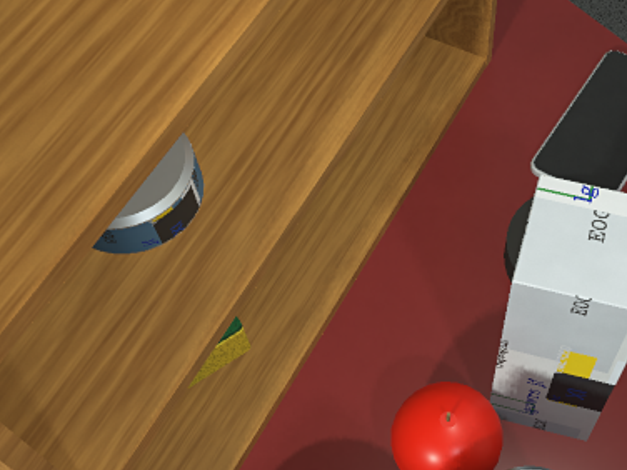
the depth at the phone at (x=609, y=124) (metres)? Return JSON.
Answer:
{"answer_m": 0.744}
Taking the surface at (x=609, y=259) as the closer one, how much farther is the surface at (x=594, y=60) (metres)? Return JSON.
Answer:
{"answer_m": 0.341}
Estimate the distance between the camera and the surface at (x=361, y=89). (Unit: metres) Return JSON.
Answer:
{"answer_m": 0.584}
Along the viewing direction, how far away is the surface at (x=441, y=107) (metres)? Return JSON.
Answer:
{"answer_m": 0.768}
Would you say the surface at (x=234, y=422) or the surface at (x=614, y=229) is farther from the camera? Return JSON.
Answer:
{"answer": "surface at (x=234, y=422)"}
